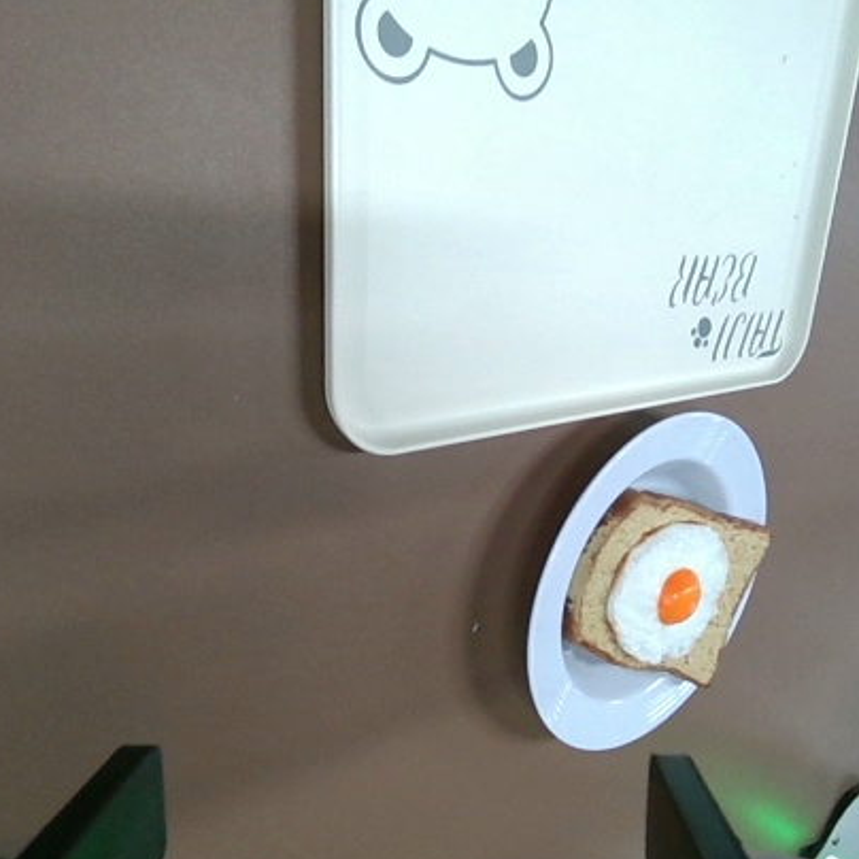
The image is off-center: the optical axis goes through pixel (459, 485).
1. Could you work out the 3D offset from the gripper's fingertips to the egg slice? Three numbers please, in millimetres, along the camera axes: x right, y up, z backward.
(138, 10, -330)
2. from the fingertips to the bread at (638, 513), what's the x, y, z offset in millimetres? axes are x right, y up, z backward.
(115, 46, -315)
